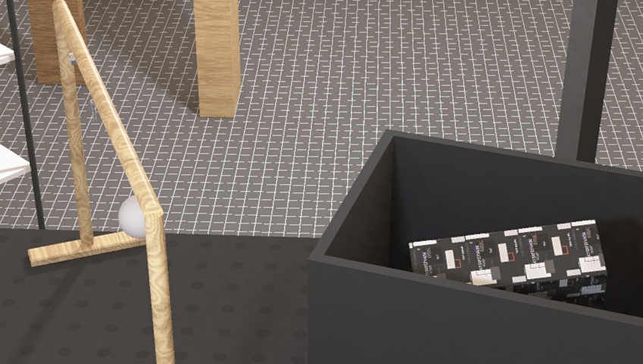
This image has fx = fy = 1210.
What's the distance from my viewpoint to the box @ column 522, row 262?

Maybe 4.4 ft.

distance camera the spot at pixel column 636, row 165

It's 12.1 ft away.

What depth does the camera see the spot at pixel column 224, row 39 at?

Maybe 12.4 ft.

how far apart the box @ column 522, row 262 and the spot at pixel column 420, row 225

Looks like 0.8 ft.

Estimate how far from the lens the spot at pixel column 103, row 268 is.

5.4 ft from the camera.

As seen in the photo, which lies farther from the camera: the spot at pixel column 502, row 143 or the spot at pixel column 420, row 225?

Farther: the spot at pixel column 502, row 143

